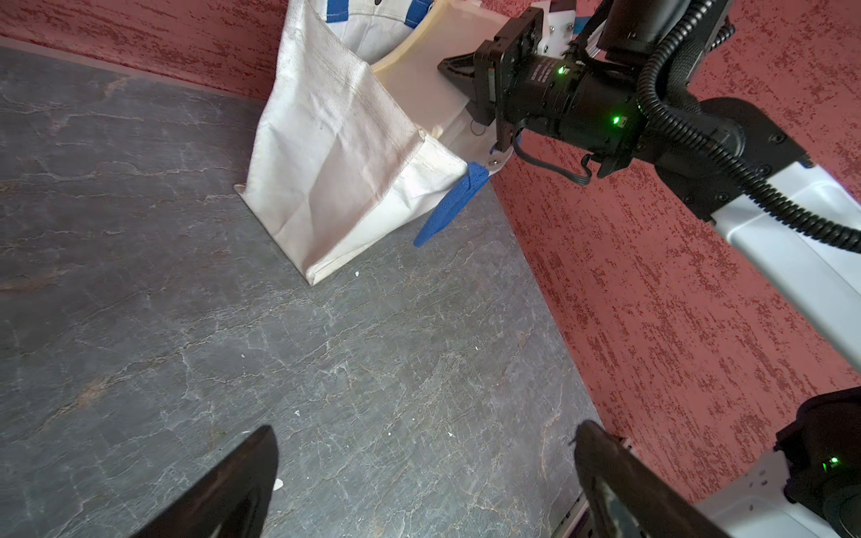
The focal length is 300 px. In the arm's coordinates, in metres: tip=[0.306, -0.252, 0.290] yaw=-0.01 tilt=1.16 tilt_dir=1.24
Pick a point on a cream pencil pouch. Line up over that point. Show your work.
Cream pencil pouch: at (419, 60)
Spot straight below the gripper: (257, 466)
Offset right in the picture ≈ 0.030 m
Offset up in the picture ≈ 0.379 m
Picture right, in the arm's axes = (cos(yaw), sin(yaw)) = (cos(-0.01), sin(-0.01)) = (1.000, -0.010)
Picture up, in the arm's axes = (-sin(yaw), cos(yaw)) = (0.010, 1.000)
Move = offset right × picture right + offset up × picture up = 0.030 × (1.000, -0.010) + 0.379 × (0.010, 1.000) = (0.034, 0.379) m
New position = tip + move = (0.306, -0.252) + (0.034, 0.379) = (0.340, 0.127) m
Length of the move = √(0.034² + 0.379²) = 0.381 m
Already lined up (within 0.02 m)? 0.381 ≥ 0.02, so no
